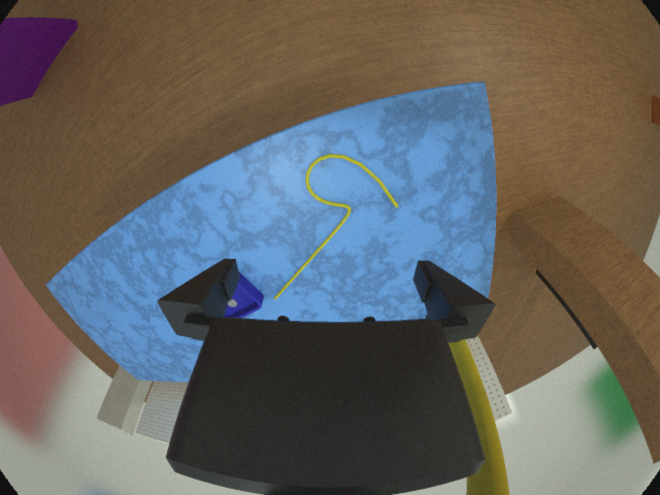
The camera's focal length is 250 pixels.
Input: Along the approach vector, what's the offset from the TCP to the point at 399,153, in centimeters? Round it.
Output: roughly 25 centimeters
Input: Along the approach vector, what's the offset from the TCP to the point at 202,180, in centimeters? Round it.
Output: roughly 24 centimeters
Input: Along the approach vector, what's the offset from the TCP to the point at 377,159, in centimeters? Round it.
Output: roughly 24 centimeters
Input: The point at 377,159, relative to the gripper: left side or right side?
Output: right
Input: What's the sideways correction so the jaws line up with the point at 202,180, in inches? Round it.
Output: left 8 inches
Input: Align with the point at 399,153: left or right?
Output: right
